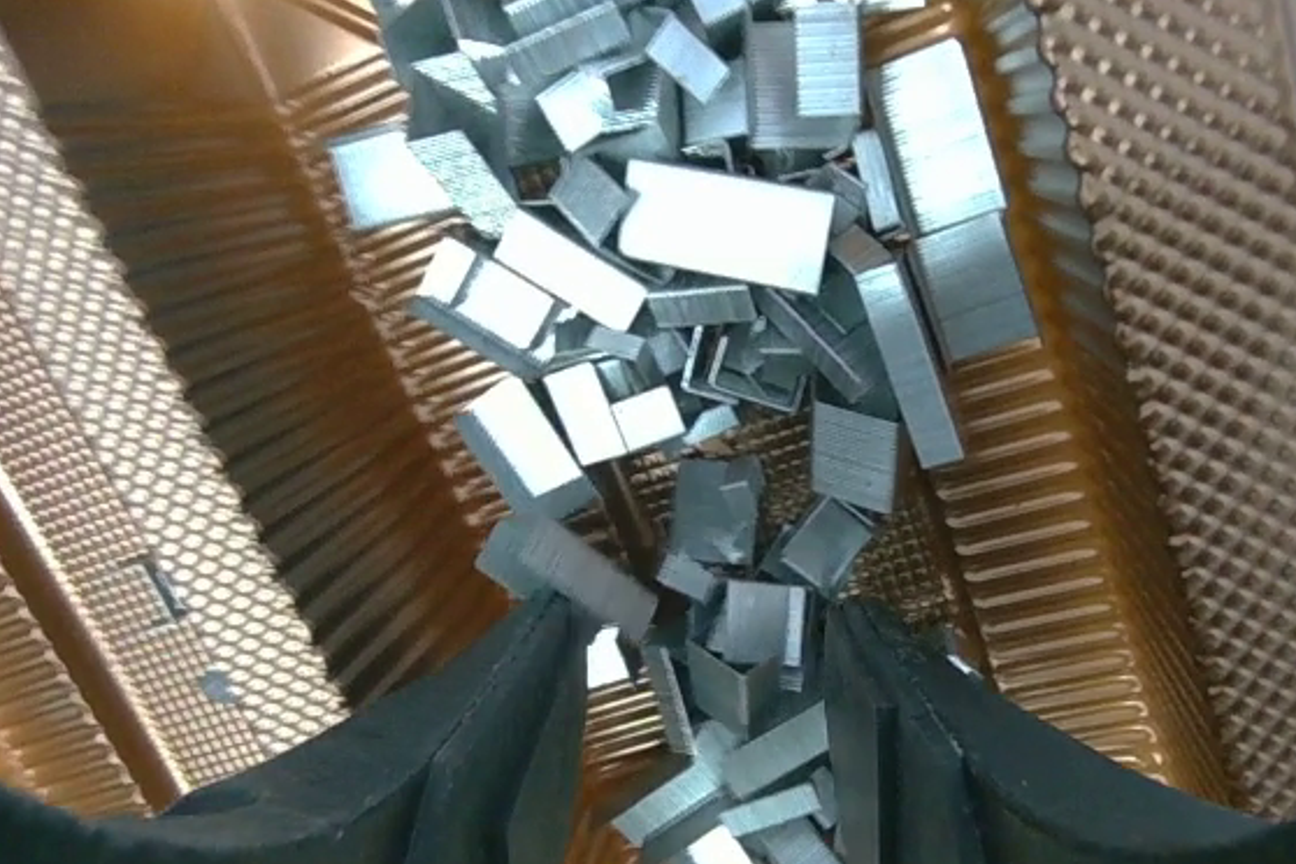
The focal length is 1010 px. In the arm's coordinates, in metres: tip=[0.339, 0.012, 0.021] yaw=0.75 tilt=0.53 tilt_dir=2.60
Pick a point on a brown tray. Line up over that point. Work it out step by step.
Brown tray: at (38, 449)
Going straight down, the gripper lands at: (703, 612)
Error right in the image ≈ -0.117 m
Error up in the image ≈ 0.015 m
Image right, in the arm's axes = (cos(yaw), sin(yaw)) = (cos(0.75), sin(0.75)) = (0.732, 0.682)
Image up, in the arm's axes = (-sin(yaw), cos(yaw)) = (-0.682, 0.732)
Move = error right × image right + error up × image up = -0.117 × (0.732, 0.682) + 0.015 × (-0.682, 0.732) = (-0.096, -0.069) m
Target = tip + move = (0.339, 0.012) + (-0.096, -0.069) = (0.243, -0.057) m
Distance to move = √((-0.096)² + (-0.069)²) = 0.118 m
Lined up to begin with (within 0.02 m)? 0.118 ≥ 0.02, so no
